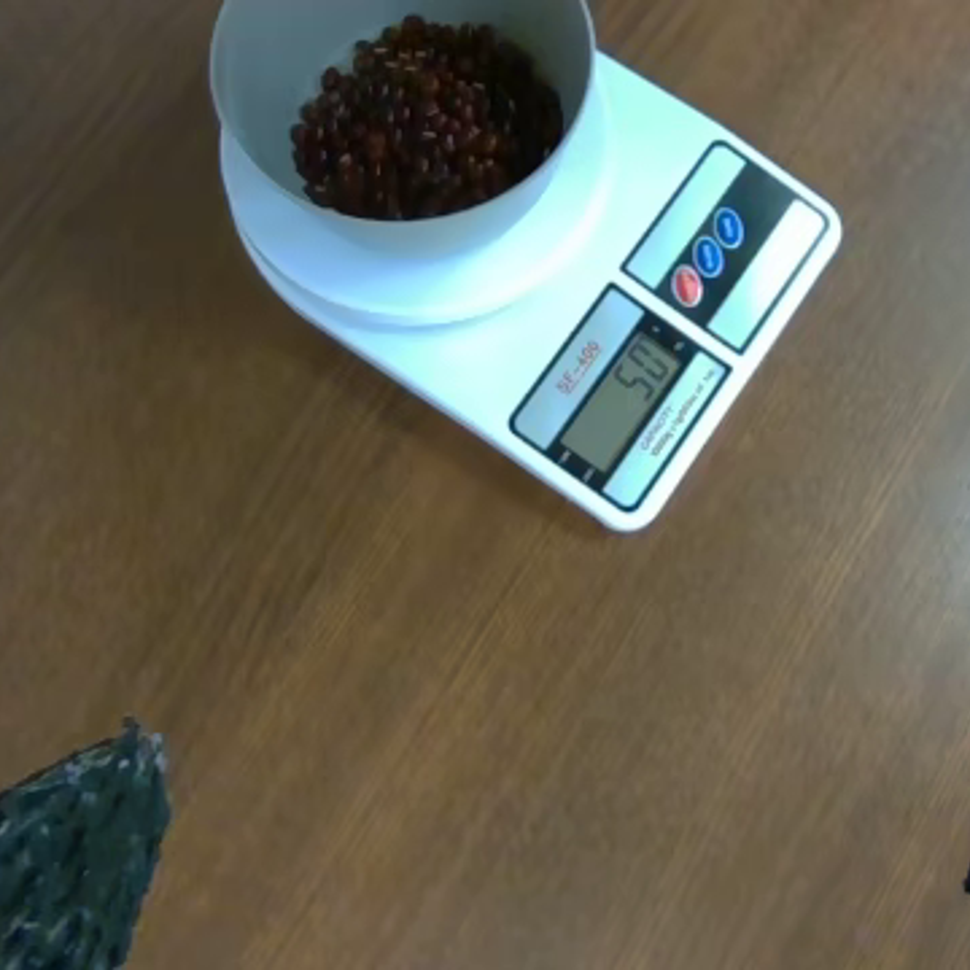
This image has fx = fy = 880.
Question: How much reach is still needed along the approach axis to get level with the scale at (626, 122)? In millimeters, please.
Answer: Around 294 mm forward.

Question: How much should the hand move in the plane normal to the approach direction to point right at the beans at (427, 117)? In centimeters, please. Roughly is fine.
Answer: You'd move 6 cm to the left and 5 cm up.

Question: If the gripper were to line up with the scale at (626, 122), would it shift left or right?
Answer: Right, judging by the image.

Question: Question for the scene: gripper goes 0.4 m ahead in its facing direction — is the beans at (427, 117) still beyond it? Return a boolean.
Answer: False

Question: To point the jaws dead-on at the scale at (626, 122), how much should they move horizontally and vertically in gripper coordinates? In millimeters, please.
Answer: In gripper coordinates, pointing the fingers straight at the scale at (626, 122) calls for a shift of 15 mm to the right and 50 mm up.

